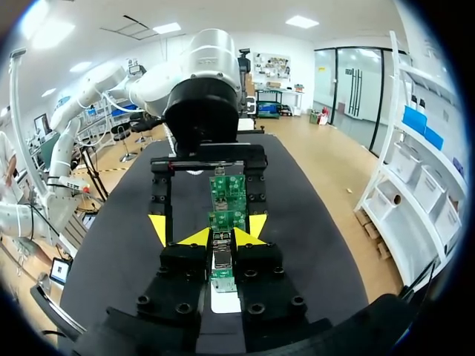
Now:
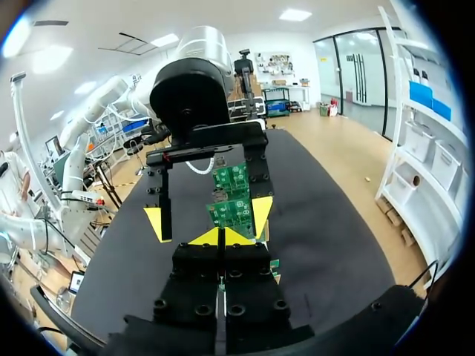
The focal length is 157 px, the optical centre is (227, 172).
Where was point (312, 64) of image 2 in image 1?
[309, 72]
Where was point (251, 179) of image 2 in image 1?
[250, 196]
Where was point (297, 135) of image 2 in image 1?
[285, 139]
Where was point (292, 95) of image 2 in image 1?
[284, 98]
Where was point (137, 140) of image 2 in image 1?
[125, 126]
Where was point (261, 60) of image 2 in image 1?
[259, 60]
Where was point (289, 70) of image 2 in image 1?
[286, 74]
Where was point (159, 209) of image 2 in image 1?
[164, 217]
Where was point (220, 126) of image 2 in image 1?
[227, 145]
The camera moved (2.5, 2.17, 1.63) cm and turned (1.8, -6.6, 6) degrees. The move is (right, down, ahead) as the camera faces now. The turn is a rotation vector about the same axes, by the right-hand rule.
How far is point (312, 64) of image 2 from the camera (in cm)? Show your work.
Same point in image 1: (309, 72)
Lens distortion: too large to triangulate
Depth ≈ 327.3 cm
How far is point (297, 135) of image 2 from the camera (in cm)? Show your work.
Same point in image 1: (285, 139)
Lens distortion: too large to triangulate
Depth ≈ 244.9 cm
